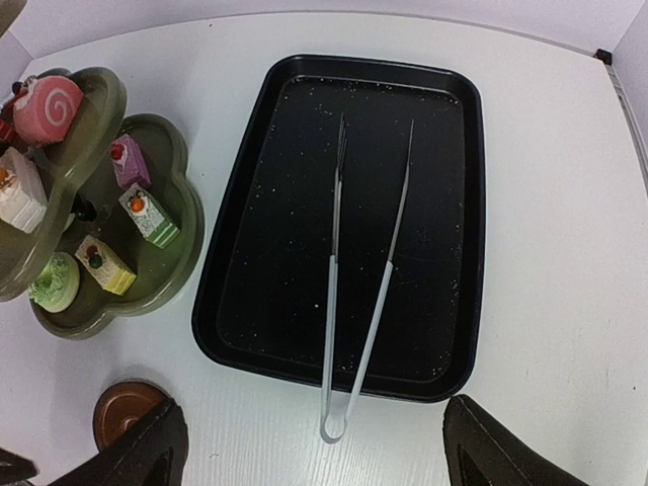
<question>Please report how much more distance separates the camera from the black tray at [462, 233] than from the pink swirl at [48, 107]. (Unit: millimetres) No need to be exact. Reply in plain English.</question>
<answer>104 mm farther.</answer>
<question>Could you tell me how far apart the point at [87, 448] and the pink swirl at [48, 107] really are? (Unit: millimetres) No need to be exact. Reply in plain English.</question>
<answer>Looks like 337 mm.</answer>
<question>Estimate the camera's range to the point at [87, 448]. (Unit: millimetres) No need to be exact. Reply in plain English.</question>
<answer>Estimated at 274 mm.</answer>
